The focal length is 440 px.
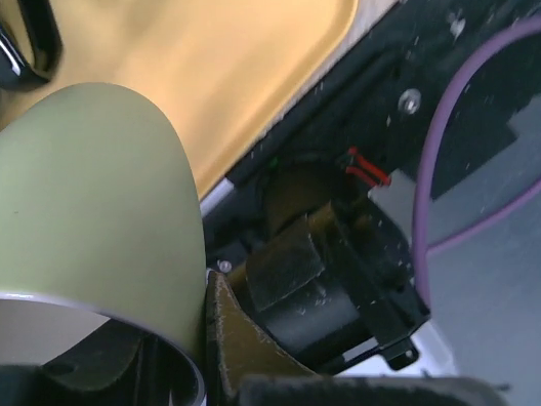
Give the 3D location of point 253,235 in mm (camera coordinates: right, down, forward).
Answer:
(-14, 25, 335)

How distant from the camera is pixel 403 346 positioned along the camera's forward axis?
7.04 inches

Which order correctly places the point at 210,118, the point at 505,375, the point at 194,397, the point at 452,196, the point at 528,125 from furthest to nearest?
the point at 505,375 > the point at 452,196 > the point at 528,125 > the point at 210,118 > the point at 194,397

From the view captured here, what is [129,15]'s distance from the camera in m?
0.236

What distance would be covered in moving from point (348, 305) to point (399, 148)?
0.496 ft

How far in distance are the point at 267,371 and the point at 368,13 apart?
0.237m

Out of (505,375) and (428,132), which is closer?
(428,132)

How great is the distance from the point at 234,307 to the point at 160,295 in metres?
0.019

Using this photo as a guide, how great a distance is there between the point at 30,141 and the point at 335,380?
11.4cm

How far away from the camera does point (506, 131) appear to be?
0.306 m

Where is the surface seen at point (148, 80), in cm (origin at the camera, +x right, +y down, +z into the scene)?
(-7.4, -7.4, 25.9)

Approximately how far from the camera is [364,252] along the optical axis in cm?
19.4

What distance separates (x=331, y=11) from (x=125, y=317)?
217 millimetres

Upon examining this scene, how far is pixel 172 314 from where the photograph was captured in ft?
0.328

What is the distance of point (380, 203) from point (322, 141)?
7.1 cm

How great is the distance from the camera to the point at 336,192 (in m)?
0.265

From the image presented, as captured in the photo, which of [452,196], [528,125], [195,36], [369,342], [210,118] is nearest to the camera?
[369,342]

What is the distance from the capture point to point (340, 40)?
0.250m

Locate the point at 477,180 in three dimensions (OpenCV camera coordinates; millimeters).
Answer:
(144, -15, 328)

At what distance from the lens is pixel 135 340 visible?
0.272 feet

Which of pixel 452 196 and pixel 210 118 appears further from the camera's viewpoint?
pixel 452 196

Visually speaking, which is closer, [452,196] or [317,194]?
[317,194]

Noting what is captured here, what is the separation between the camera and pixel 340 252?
0.189 m
